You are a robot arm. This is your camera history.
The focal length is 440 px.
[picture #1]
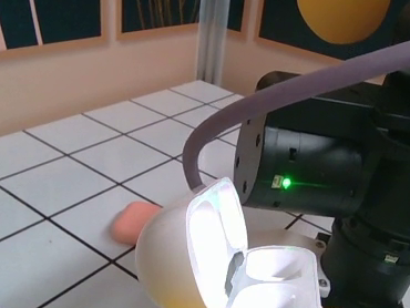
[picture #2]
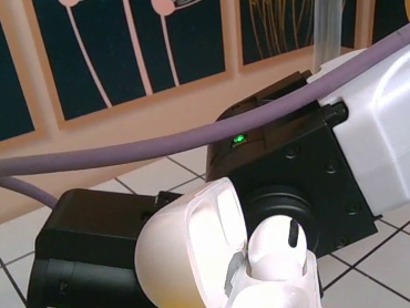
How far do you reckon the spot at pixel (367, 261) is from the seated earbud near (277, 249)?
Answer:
43.8 centimeters
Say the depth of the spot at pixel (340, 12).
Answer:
90.6 centimeters
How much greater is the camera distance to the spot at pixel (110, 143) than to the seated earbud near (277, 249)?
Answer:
62.5 centimeters
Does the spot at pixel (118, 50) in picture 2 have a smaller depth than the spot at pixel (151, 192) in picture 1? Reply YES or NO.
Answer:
NO
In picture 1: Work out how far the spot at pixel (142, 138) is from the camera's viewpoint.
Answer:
67.1 centimeters
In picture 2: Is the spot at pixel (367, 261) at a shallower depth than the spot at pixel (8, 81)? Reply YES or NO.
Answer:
YES
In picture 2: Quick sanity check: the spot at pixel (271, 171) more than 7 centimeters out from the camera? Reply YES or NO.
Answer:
YES
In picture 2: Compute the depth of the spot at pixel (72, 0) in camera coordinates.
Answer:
62.7 centimeters
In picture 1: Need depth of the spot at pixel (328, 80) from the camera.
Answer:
13.2 centimeters
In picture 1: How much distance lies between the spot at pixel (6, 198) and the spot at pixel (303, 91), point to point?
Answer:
45.2 centimeters
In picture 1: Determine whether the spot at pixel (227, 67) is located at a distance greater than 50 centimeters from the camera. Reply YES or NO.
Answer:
YES
